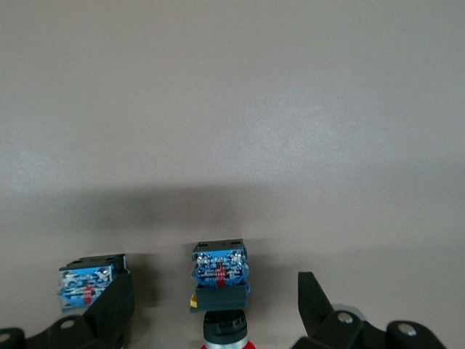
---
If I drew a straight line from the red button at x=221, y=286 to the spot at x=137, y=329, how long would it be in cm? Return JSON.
{"answer_cm": 8.4}

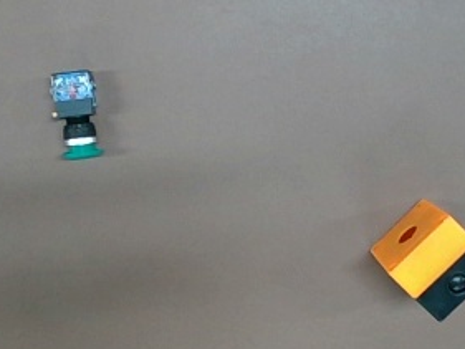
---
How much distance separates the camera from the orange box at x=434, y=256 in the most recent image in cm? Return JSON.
{"answer_cm": 54.8}

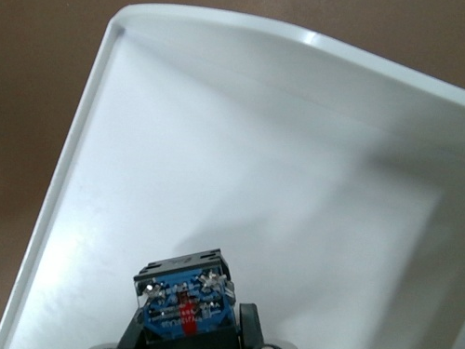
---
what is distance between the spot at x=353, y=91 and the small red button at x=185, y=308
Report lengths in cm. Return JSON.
{"answer_cm": 10.9}

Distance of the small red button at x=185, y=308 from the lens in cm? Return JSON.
{"answer_cm": 13.5}

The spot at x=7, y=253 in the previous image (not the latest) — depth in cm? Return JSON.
{"answer_cm": 62.1}

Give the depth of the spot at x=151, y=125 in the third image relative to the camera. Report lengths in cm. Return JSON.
{"answer_cm": 19.9}

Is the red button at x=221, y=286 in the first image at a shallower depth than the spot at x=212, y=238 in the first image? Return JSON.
{"answer": true}

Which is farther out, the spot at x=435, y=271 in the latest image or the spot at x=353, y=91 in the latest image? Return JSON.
{"answer": "spot at x=435, y=271 in the latest image"}

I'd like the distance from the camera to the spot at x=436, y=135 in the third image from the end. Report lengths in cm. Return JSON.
{"answer_cm": 20.6}

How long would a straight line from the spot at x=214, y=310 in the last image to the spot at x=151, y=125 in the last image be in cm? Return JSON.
{"answer_cm": 10.9}

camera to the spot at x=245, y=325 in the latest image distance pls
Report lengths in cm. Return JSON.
{"answer_cm": 13.6}

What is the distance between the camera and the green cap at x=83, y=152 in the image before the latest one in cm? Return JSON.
{"answer_cm": 57.9}

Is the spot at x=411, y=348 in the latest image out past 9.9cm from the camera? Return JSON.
{"answer": true}

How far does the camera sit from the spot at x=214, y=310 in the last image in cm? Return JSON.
{"answer_cm": 13.5}

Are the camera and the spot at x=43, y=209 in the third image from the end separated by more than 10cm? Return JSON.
{"answer": true}

